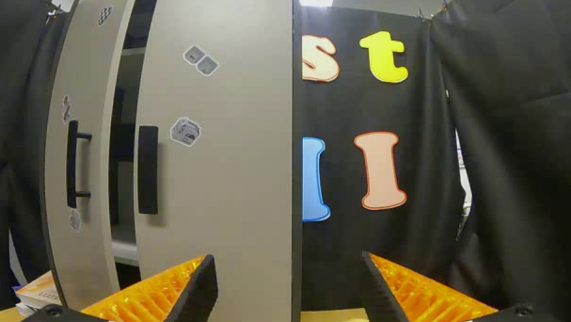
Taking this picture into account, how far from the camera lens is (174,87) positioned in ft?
1.487

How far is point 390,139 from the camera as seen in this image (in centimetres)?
107.1

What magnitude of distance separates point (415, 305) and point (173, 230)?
415 mm

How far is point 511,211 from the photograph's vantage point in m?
0.735

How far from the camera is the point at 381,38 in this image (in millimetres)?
1141

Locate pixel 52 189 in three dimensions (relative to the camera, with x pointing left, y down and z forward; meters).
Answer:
(0.474, 0.082, 0.478)

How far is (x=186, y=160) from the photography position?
0.451 metres

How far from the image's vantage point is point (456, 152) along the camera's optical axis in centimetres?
103.0

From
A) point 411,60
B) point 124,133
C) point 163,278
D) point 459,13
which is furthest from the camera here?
point 411,60

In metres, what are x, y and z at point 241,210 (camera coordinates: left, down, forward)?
(0.067, 0.087, 0.454)

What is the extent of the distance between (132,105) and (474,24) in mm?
1232

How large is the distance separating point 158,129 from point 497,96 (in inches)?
38.24

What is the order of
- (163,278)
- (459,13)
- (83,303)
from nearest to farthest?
(163,278) → (83,303) → (459,13)

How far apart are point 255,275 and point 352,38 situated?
109.4cm

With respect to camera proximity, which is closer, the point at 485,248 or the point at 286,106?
the point at 286,106

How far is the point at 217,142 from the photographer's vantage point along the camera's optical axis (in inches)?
17.93

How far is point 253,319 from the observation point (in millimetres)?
452

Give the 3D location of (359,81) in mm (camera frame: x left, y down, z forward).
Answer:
(-291, -347, 1107)

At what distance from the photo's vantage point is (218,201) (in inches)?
17.80

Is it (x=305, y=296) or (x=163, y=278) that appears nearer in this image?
(x=163, y=278)

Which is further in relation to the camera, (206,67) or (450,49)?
(450,49)

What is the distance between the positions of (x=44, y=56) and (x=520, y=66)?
1.907 metres

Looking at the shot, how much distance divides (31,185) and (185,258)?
3.210 ft
